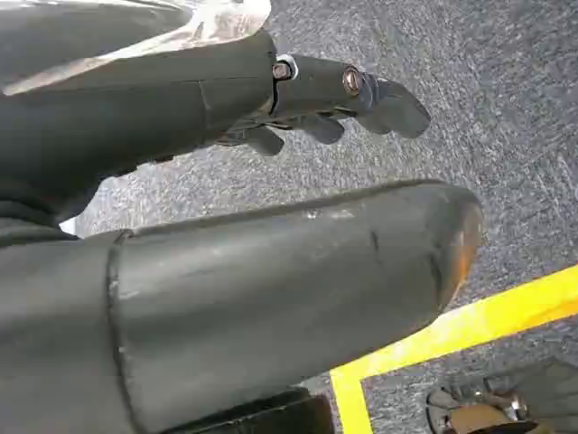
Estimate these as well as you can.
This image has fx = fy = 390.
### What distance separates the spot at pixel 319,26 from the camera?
38.8 in

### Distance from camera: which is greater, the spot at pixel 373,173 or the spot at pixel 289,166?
the spot at pixel 289,166

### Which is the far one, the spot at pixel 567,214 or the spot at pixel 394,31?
the spot at pixel 394,31

